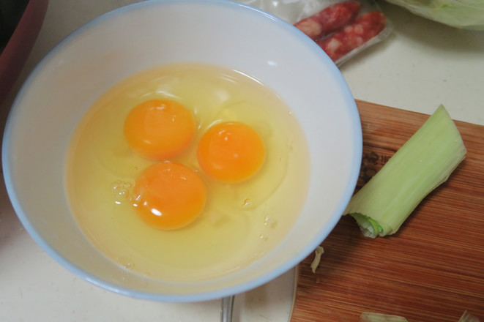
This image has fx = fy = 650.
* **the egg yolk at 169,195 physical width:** 0.04 m.
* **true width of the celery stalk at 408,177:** 0.03 m.
